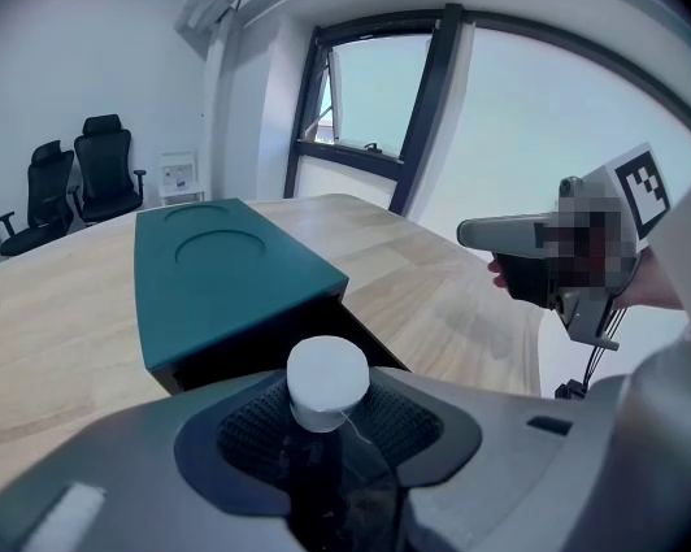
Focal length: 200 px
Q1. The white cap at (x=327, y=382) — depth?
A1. It's about 9.1 centimetres away.

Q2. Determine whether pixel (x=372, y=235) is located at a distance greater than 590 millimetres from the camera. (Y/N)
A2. N.

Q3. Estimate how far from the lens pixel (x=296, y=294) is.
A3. 13.5 centimetres from the camera.

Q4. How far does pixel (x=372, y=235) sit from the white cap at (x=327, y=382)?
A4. My estimate is 41.3 centimetres.

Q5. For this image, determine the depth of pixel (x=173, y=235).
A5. That's 15.4 centimetres.

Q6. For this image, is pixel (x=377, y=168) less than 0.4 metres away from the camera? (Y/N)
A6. N.

